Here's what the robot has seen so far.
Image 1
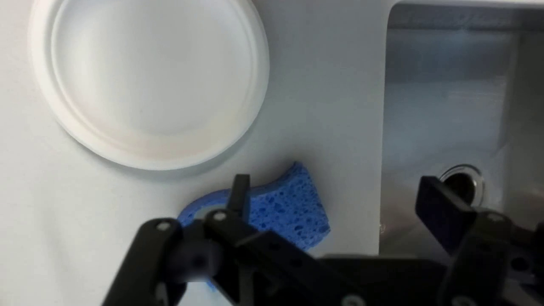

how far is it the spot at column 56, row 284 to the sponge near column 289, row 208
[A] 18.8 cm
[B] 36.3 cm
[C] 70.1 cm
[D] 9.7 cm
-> A
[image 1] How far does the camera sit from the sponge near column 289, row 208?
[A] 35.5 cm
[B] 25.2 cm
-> B
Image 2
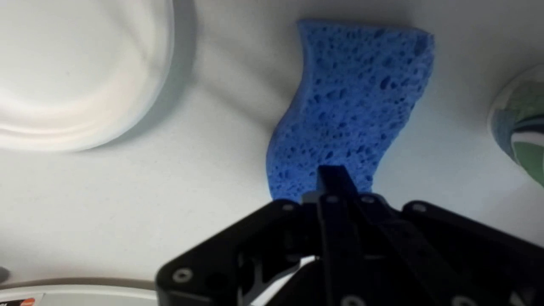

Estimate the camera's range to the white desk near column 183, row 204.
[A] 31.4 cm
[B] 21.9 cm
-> B
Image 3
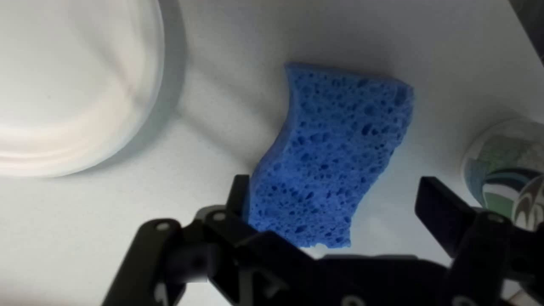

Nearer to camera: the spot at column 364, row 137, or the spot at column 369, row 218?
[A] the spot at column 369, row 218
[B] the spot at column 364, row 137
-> B
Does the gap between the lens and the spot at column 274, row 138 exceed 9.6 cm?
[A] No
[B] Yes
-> B
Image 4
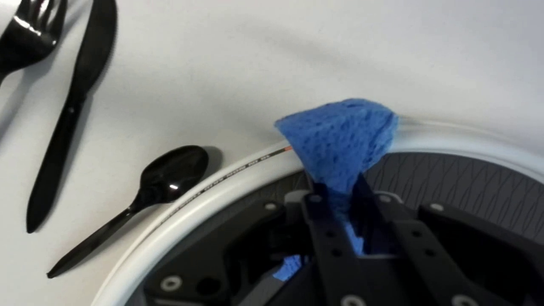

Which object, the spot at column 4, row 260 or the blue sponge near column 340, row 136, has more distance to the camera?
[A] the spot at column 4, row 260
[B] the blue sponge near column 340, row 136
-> A
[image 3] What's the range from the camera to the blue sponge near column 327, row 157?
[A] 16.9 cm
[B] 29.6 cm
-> A
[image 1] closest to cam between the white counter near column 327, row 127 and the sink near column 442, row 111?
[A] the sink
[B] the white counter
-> B
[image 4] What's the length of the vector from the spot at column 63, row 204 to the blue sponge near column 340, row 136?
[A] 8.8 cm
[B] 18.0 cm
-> B
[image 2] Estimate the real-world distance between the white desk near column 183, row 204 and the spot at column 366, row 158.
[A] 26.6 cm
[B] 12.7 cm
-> B
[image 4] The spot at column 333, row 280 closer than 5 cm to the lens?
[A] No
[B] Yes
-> A
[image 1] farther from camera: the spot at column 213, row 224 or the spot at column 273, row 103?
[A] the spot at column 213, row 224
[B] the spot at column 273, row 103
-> B
